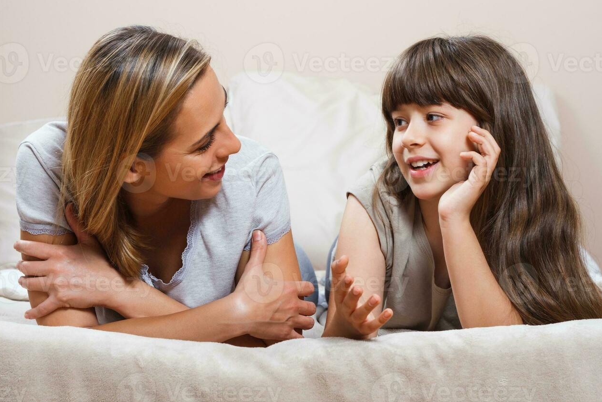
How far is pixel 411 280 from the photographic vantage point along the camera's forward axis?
1262mm

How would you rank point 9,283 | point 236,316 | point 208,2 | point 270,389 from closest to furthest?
point 270,389, point 236,316, point 9,283, point 208,2

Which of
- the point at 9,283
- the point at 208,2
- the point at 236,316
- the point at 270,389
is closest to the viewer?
the point at 270,389

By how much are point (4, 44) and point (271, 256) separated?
1.37 meters

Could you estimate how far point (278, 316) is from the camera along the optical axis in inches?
41.4

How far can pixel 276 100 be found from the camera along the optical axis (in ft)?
6.20

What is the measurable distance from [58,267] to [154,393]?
15.0 inches

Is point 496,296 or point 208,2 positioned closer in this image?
point 496,296

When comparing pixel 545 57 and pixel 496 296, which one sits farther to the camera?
pixel 545 57

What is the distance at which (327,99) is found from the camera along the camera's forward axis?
6.27ft

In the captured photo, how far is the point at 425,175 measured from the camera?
110 cm

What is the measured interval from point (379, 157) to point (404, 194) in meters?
0.50

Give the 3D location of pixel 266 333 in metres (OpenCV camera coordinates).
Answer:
(-0.06, 0.24, 1.05)

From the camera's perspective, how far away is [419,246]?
4.07 feet

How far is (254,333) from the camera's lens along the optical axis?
104 cm

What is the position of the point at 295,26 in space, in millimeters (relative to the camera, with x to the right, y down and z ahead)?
(-20, -598, 1979)

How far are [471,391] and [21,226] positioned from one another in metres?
0.82

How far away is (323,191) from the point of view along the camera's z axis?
5.84 feet

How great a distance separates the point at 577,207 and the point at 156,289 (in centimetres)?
90

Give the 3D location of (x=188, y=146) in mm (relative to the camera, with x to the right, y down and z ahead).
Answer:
(-193, -94, 990)

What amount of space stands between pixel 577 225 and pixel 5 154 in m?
1.68

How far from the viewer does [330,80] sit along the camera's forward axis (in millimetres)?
1980

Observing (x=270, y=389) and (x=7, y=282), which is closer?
(x=270, y=389)
